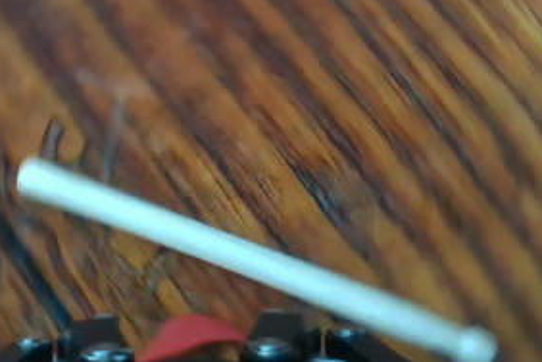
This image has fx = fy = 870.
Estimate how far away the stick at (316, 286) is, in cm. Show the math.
True size ≈ 22.8 cm
Edge pixels: (19, 170), (493, 356)
Size in the image = √((493 − 19)² + (356 − 170)²) = 509 px
Depth = focal length × true size / size in the image = 870 × 22.8 / 509 = 39.0 cm
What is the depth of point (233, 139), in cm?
39.0
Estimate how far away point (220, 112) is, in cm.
38.9
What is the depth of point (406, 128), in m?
0.388
